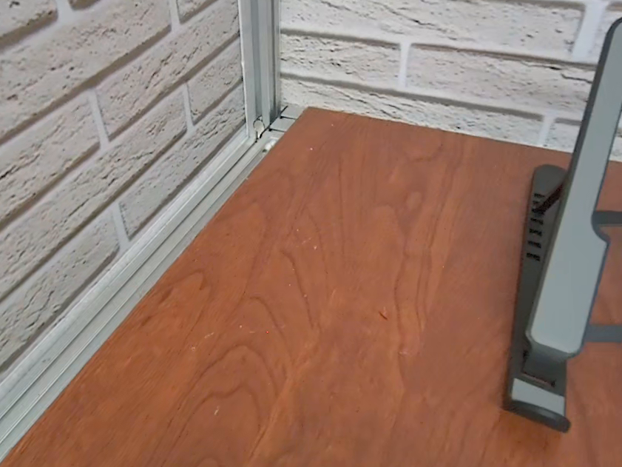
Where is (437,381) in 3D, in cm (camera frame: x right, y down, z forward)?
(7.3, 8.4, 30.4)

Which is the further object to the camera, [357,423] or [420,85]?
[420,85]

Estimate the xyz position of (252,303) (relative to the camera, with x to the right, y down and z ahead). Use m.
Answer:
(-0.043, 0.047, 0.349)

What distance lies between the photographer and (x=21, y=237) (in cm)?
32.4

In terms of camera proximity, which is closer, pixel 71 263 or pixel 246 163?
pixel 71 263

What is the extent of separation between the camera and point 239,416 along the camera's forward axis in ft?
0.928

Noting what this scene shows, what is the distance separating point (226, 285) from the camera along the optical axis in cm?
36.0

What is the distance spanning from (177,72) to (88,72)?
0.369 ft

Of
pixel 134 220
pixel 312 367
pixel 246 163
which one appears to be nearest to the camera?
pixel 312 367

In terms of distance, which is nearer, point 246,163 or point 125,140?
point 125,140

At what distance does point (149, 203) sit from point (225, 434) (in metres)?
0.248

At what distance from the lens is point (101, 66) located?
359 mm

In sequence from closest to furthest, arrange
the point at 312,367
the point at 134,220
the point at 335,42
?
1. the point at 312,367
2. the point at 134,220
3. the point at 335,42

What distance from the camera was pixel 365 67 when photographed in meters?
0.567

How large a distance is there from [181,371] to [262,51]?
373mm

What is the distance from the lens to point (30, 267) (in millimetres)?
336

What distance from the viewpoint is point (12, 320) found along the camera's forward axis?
0.332 meters

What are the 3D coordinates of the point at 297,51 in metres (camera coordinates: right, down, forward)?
(-0.020, -0.194, 0.587)

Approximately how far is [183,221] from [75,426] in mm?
219

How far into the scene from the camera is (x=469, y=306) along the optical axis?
1.142ft

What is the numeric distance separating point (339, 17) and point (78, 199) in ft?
1.100

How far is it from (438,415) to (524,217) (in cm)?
19.6

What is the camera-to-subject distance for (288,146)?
1.652 ft
